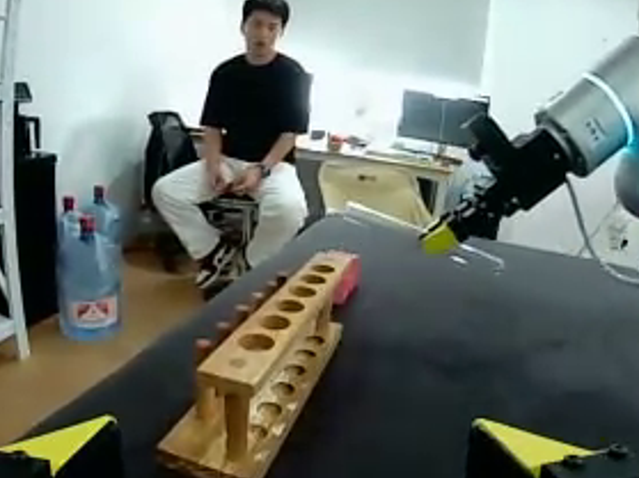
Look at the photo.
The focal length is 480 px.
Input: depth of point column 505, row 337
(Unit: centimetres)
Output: roughly 52.9 cm
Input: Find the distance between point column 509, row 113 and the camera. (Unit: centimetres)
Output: roughly 261.0 cm
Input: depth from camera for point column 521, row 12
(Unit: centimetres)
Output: roughly 241.5 cm
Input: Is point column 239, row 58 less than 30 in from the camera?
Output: nope
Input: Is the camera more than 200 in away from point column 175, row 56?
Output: nope
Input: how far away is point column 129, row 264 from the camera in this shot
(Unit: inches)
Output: roughly 102.0 in
